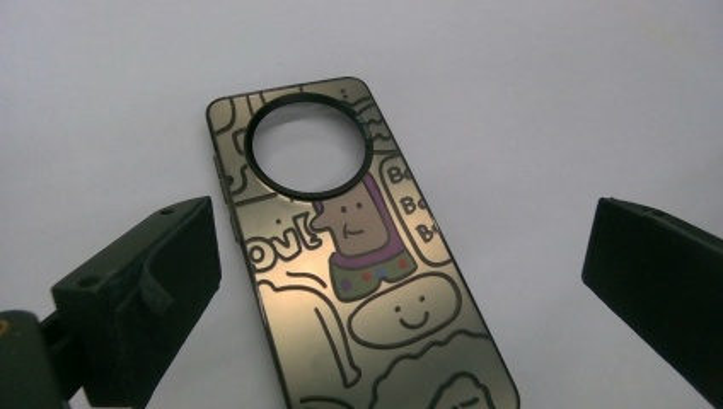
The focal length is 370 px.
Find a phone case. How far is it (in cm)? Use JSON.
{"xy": [381, 338], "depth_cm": 13.2}
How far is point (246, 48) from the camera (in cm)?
19.7
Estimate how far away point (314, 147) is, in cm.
17.6
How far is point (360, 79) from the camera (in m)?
0.189
